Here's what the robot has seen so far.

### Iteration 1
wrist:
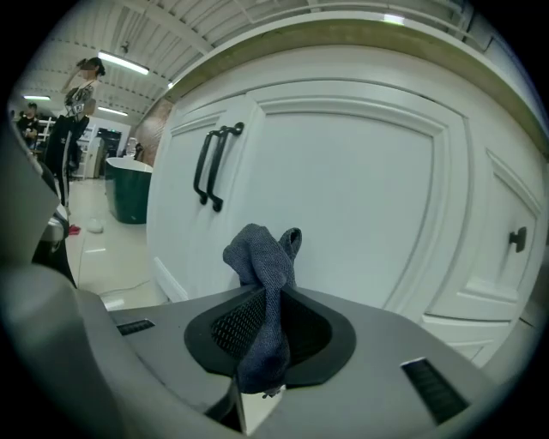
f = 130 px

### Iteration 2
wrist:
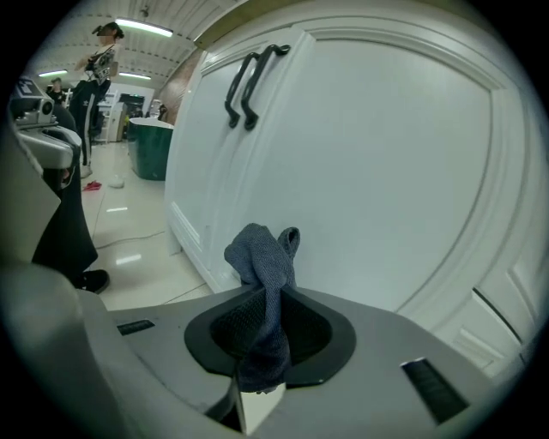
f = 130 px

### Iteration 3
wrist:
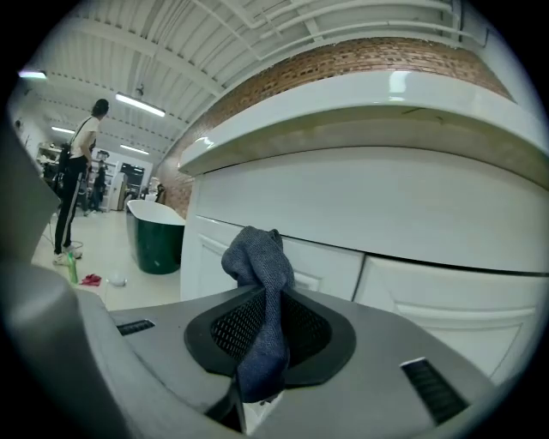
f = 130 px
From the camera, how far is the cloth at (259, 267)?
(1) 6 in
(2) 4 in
(2)
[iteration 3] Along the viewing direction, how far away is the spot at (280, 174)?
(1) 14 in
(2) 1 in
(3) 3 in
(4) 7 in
(4)
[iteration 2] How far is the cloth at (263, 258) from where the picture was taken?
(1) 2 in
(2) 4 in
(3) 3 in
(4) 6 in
(2)
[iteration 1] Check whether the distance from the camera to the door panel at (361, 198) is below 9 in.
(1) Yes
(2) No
(1)
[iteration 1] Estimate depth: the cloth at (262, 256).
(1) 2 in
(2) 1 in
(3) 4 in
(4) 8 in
(3)
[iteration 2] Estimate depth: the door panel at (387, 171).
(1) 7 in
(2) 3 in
(2)
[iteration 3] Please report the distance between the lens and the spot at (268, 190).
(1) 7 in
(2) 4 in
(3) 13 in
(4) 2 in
(1)
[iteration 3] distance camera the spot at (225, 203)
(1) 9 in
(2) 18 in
(1)
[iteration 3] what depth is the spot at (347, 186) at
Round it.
5 in
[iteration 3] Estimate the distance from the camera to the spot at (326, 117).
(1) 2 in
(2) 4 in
(2)
